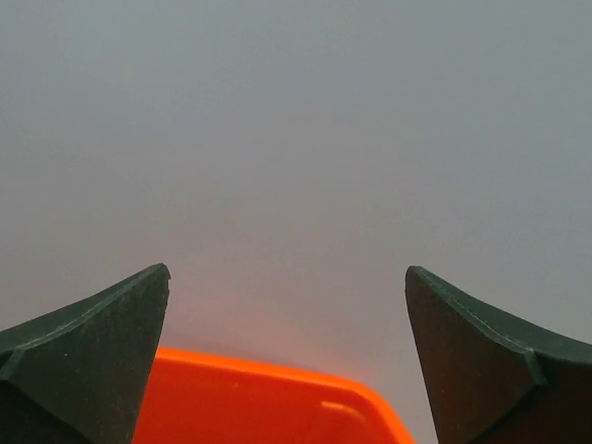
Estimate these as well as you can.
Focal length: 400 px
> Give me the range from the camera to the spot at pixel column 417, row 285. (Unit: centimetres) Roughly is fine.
Around 13 cm.
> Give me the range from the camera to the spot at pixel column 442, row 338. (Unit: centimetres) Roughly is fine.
Around 11 cm.
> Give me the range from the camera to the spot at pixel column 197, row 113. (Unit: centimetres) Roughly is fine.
Around 36 cm.
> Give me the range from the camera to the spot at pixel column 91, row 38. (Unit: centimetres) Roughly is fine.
Around 35 cm.
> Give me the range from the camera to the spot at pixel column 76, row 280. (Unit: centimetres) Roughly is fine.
Around 39 cm.
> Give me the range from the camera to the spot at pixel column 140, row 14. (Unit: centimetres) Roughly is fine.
Around 35 cm.
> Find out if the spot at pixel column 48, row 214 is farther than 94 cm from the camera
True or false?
False.
